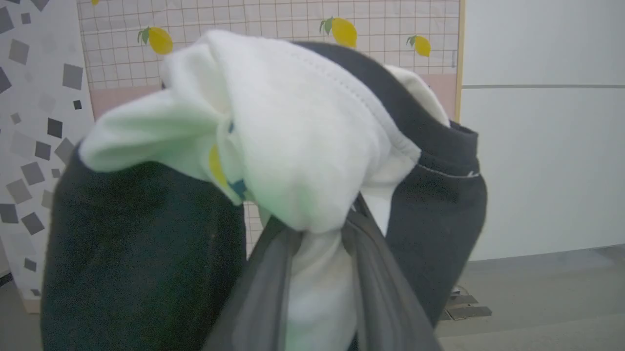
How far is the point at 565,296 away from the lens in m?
0.94

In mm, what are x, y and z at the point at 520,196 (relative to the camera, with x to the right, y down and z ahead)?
(924, 134, 1019)

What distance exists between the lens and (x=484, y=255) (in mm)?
1089

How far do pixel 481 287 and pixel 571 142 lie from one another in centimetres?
73.5

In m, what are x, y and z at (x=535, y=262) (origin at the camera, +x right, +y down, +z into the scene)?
(1.074, 0.459, 1.085)

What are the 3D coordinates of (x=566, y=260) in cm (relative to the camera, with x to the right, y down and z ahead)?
(124.0, 45.6, 108.0)

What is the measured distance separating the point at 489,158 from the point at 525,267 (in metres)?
0.60

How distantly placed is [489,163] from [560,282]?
0.67 meters

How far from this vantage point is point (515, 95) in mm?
907

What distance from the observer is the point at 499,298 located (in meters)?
0.96

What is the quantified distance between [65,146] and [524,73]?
5.777 ft

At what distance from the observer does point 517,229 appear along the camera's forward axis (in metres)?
1.05

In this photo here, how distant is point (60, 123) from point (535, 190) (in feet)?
6.24

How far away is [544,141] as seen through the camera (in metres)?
0.96

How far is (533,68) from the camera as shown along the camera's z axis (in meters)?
0.88

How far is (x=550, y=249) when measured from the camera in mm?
1071

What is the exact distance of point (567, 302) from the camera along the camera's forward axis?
35.83 inches

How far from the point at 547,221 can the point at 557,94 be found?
562 mm
